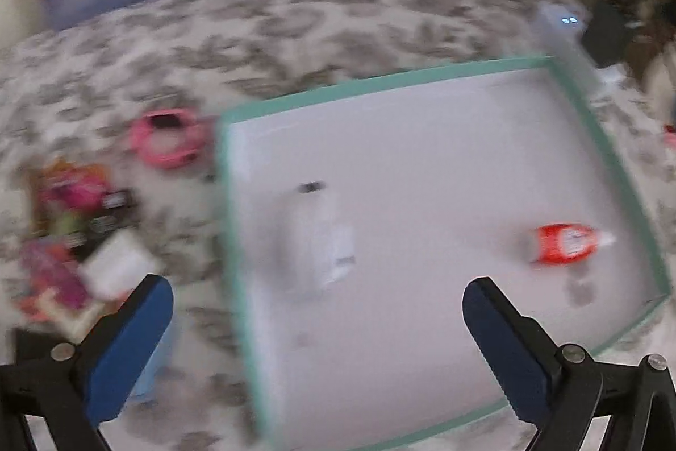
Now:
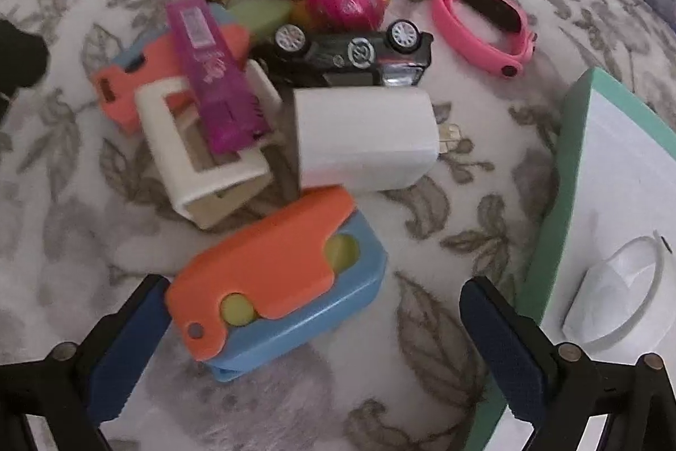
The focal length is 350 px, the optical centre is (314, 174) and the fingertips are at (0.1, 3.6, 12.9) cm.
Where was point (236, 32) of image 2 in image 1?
[60, 246]
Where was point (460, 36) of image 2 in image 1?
[156, 160]
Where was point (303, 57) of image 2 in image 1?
[85, 244]
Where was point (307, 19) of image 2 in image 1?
[80, 218]
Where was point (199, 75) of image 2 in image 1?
[55, 281]
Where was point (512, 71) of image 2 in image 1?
[192, 156]
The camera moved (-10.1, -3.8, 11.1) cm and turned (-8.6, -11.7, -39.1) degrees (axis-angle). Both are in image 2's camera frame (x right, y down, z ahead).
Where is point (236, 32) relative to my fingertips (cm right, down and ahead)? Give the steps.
In image 1: (60, 246)
Lens distortion: too large to triangulate
Depth ≈ 13.7 cm
Right of the camera ≈ -3.3 cm
Down from the camera ≈ -6.0 cm
From the fingertips = (right, down, depth) - fingertips = (-3.3, -6.0, 13.7) - (0.1, 3.6, 12.9) = (-3.4, -9.6, 0.8) cm
Would closing now pinch that exact spot? no
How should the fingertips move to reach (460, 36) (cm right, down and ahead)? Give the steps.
In image 1: (156, 160)
Lens distortion: too large to triangulate
Depth ≈ 15.2 cm
Right of the camera ≈ 7.2 cm
Down from the camera ≈ -6.8 cm
From the fingertips = (right, down, depth) - fingertips = (7.2, -6.8, 15.2) - (0.1, 3.6, 12.9) = (7.1, -10.4, 2.3) cm
Would closing now pinch that exact spot? no
